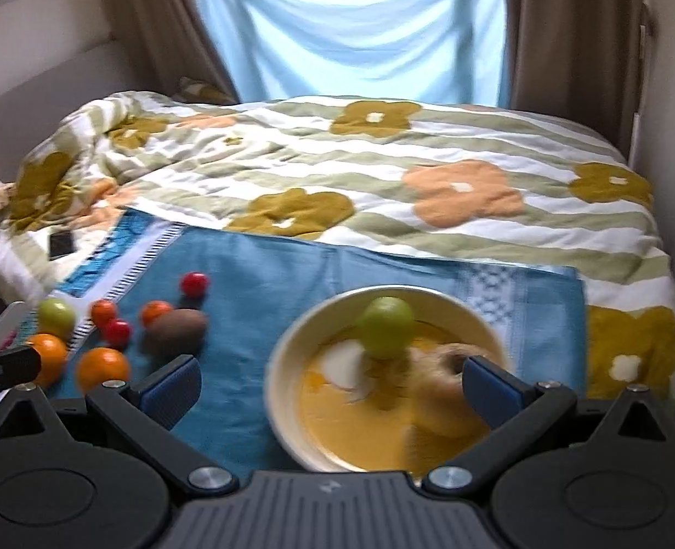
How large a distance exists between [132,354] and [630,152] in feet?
5.057

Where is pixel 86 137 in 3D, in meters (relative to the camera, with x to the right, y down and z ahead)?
(-0.779, -0.422, 1.050)

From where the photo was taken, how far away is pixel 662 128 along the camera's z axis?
0.872 meters

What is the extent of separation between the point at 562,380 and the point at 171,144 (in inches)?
50.49

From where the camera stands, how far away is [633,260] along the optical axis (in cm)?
62.6

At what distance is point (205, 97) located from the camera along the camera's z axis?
167.3 centimetres

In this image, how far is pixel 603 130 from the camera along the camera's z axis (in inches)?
46.45

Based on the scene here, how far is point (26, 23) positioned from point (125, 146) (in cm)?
78.7

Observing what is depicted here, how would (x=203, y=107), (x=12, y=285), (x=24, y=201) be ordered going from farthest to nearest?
(x=203, y=107), (x=24, y=201), (x=12, y=285)

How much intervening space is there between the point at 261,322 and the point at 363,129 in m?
0.912

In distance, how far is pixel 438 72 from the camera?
4.744ft

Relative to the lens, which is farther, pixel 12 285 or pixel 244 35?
pixel 244 35

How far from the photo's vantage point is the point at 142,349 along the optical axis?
0.400m

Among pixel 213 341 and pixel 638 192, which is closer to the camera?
pixel 213 341

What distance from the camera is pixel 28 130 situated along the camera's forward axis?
43.92 inches

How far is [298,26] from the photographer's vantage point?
1466 millimetres

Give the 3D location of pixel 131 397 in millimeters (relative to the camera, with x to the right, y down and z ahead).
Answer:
(-51, 31, 89)
